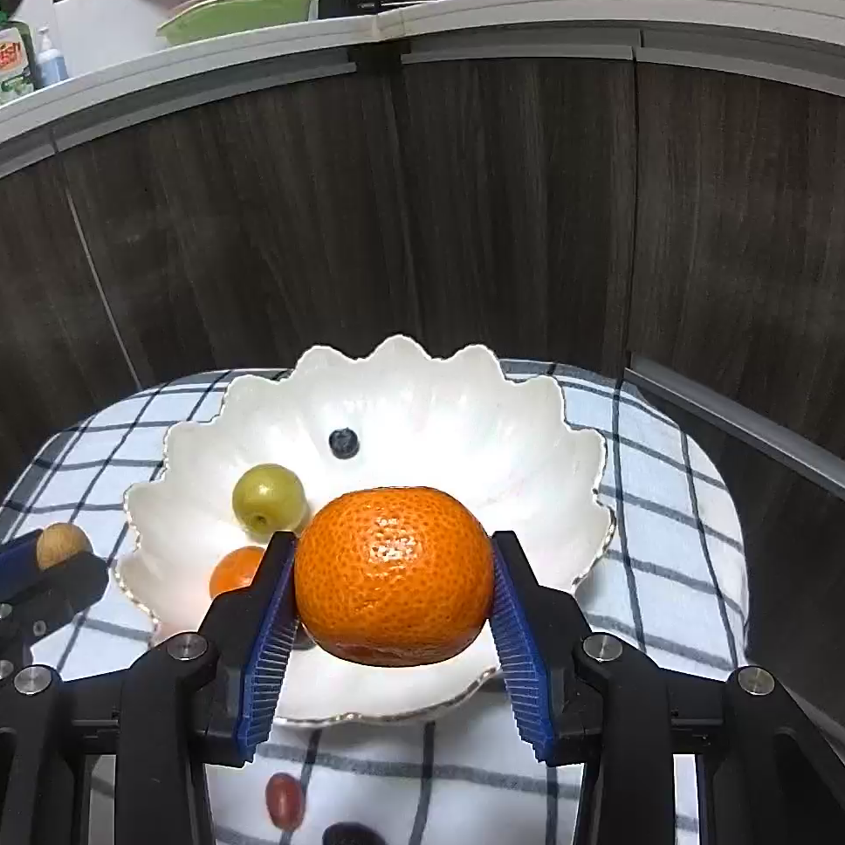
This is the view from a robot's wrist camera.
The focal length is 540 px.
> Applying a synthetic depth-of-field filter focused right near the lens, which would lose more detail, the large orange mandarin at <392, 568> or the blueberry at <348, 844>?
the blueberry
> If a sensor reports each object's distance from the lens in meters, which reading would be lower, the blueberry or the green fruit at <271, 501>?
the blueberry
